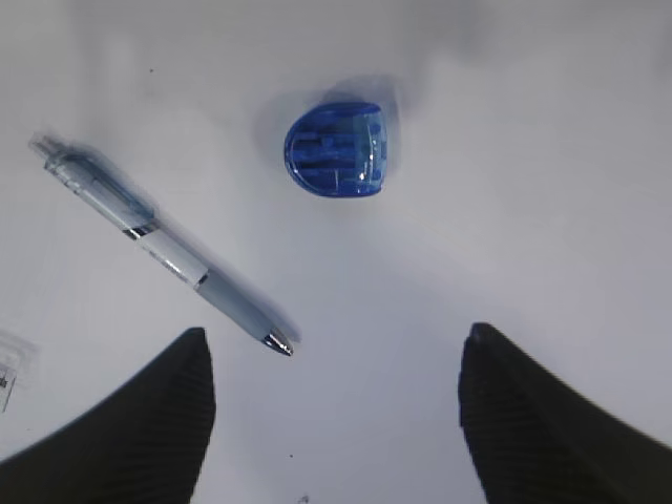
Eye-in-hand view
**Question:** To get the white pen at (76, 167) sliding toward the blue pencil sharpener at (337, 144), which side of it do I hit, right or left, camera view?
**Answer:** Left

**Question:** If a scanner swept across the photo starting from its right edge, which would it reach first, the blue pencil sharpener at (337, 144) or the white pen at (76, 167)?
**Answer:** The blue pencil sharpener

